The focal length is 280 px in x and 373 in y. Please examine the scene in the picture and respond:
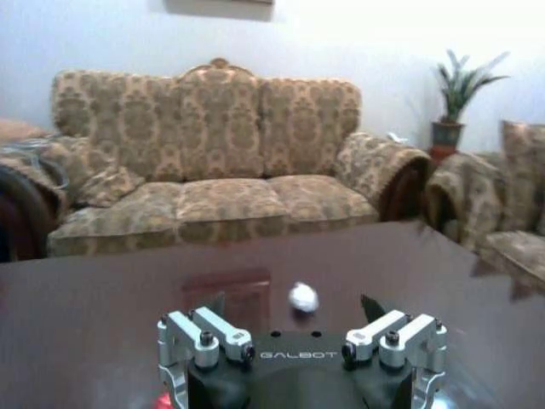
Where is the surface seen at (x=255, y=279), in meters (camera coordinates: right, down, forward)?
(-0.056, 0.150, 0.780)

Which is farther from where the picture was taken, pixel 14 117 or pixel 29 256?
pixel 14 117

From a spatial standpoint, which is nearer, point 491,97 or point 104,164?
point 104,164

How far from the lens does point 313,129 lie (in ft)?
6.383

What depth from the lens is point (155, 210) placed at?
4.426 feet

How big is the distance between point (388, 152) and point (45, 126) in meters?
2.239

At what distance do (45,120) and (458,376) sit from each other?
7.974ft

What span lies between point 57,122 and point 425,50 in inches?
108.75

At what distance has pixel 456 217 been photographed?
138.7cm

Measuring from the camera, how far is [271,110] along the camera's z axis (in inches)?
74.80

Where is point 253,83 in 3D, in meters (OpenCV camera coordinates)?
(-0.153, -0.642, 1.891)

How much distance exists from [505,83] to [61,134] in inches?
141.35

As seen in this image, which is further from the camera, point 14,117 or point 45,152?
point 14,117

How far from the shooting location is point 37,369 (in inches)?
20.53

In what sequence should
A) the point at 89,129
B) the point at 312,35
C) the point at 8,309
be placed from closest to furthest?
the point at 8,309, the point at 89,129, the point at 312,35

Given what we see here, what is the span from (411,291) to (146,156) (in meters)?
1.589

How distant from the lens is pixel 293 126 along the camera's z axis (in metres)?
1.915

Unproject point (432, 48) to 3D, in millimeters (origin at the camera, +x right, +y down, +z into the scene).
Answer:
(1354, -1040, 2385)

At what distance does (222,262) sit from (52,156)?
1020 millimetres

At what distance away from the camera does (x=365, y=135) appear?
73.72 inches

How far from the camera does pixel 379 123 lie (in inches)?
96.16

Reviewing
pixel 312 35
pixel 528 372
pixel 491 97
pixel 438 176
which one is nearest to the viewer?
pixel 528 372

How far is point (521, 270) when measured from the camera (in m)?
1.091
